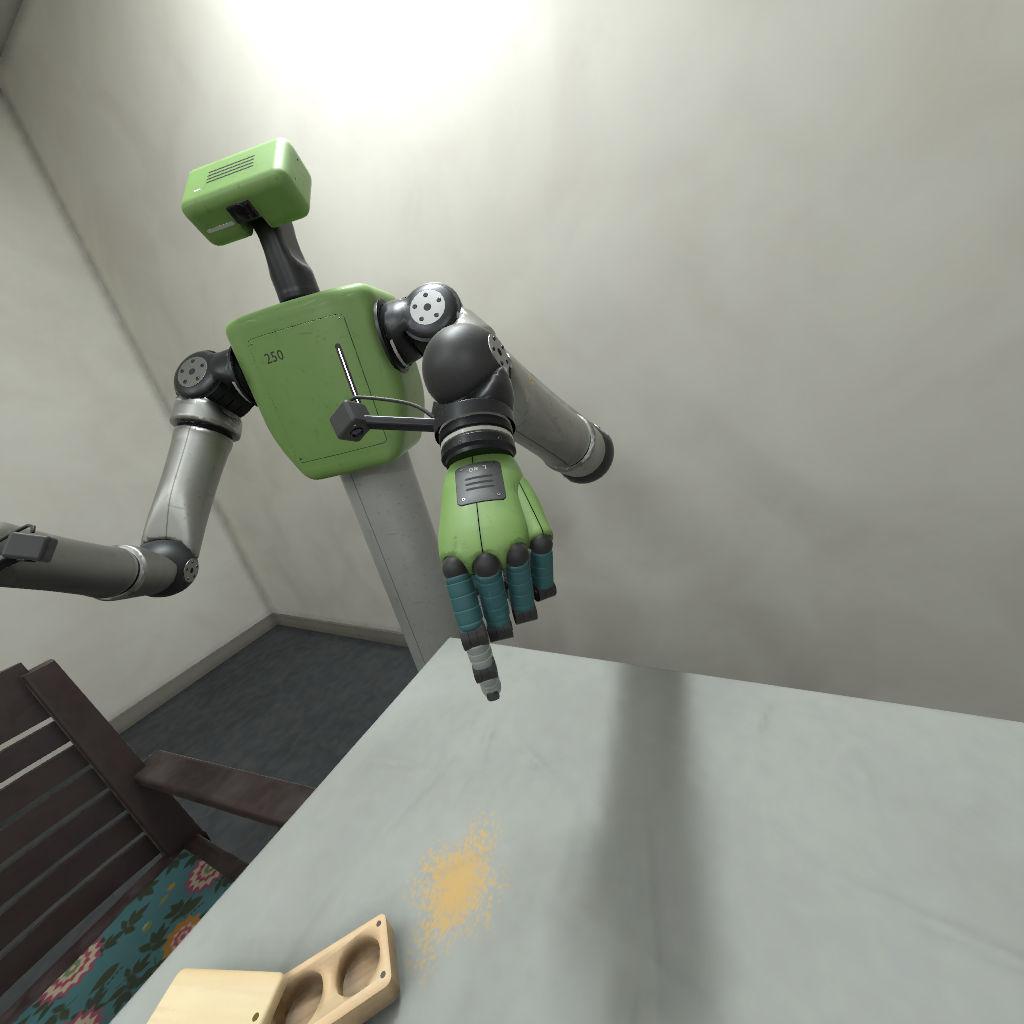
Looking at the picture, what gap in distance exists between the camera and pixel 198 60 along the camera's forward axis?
4.097ft

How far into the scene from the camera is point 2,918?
0.673 meters

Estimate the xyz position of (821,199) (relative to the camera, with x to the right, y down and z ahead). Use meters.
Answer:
(0.575, -0.581, 0.779)

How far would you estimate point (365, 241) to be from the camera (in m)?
1.244

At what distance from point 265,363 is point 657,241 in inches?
33.08

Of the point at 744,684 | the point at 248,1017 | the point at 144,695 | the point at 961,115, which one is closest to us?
the point at 248,1017

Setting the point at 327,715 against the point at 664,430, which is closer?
the point at 664,430

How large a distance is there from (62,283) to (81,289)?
60mm

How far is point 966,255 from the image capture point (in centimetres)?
72.8

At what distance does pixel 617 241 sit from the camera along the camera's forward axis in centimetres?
95.4

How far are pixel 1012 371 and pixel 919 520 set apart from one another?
12.35 inches

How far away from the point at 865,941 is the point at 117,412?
2.816 metres

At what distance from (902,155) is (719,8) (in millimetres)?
411

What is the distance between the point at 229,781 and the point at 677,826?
75.8cm

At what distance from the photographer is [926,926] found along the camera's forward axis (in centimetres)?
28.3

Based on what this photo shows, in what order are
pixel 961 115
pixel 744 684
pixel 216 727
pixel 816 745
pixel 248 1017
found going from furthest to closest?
pixel 216 727 > pixel 961 115 > pixel 744 684 > pixel 816 745 > pixel 248 1017

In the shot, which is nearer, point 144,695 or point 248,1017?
point 248,1017

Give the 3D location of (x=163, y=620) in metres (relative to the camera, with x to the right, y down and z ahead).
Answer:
(-1.754, 0.546, 2.109)

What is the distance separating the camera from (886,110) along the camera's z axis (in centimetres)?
70.2

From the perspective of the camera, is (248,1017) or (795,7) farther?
(795,7)

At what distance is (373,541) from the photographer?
0.885 metres

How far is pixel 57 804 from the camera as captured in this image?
2.437ft

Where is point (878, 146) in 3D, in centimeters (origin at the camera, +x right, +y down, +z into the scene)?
(63.1, -63.0, 72.2)
